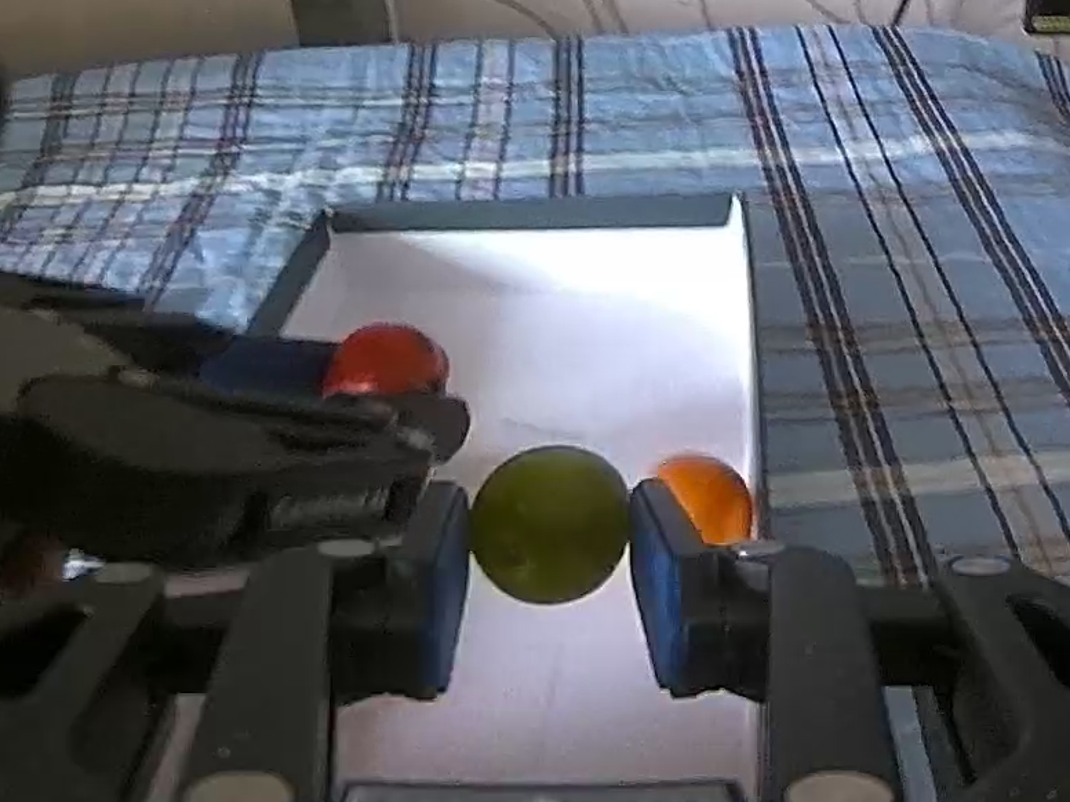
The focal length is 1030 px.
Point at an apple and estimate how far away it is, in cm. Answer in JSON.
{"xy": [389, 360], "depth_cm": 28.0}
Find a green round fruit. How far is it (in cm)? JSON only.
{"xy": [548, 542], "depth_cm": 13.9}
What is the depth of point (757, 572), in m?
0.096
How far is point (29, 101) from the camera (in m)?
0.601
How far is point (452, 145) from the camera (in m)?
0.540
